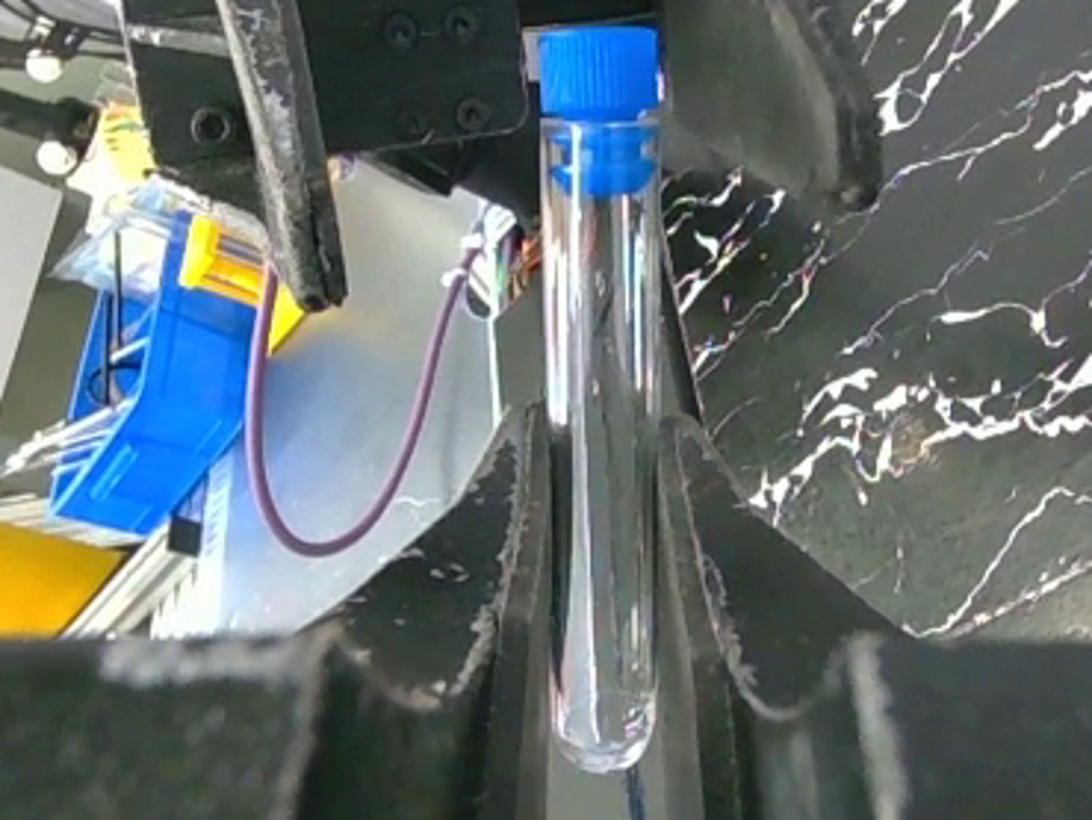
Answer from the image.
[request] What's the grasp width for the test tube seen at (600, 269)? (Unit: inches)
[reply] 0.5
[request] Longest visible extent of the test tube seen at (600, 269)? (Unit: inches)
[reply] 3.2
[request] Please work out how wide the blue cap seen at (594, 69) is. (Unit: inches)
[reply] 0.5
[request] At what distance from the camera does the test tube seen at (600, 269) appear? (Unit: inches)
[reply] 4.7
